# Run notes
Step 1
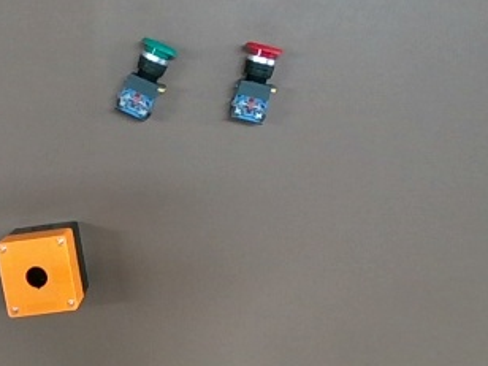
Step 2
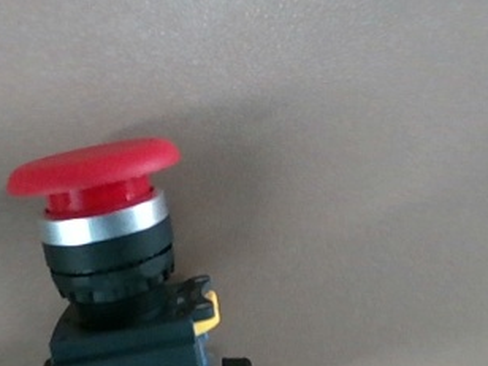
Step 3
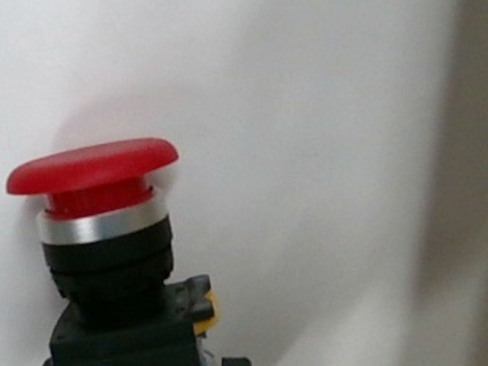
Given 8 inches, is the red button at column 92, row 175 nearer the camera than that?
Yes.
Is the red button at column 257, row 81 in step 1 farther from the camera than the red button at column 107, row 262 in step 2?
Yes.
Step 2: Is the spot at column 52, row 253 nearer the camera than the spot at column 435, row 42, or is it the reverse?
spot at column 52, row 253
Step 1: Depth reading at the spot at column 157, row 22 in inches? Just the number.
24.5
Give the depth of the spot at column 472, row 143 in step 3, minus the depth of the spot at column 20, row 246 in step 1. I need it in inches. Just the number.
-16.3
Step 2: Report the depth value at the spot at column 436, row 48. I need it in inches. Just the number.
6.7
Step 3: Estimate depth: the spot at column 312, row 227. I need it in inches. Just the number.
6.8
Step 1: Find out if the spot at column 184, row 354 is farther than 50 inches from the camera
No.
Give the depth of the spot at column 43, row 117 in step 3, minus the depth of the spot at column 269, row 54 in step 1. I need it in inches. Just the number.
-18.3
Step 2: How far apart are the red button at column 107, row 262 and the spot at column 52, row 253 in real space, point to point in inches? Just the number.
0.5
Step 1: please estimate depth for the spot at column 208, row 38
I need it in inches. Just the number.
24.7
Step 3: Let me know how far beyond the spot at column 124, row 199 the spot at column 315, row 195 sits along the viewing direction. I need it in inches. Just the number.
1.6
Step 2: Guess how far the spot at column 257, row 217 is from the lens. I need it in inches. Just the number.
6.8
